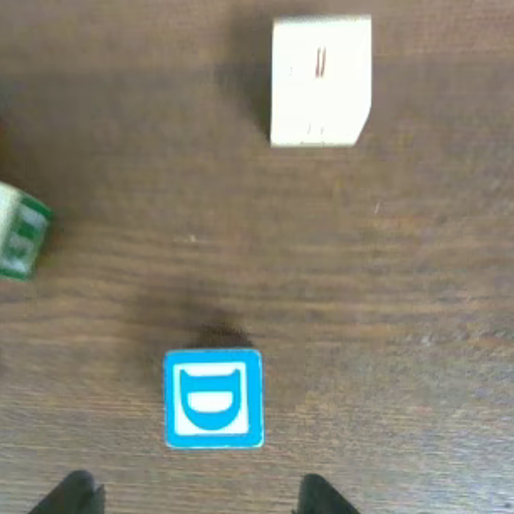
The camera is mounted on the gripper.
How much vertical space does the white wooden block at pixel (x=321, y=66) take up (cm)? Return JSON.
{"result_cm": 3.2}
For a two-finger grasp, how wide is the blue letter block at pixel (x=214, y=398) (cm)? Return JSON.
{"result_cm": 3.0}
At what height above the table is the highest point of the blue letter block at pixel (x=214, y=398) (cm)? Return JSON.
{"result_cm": 3.2}
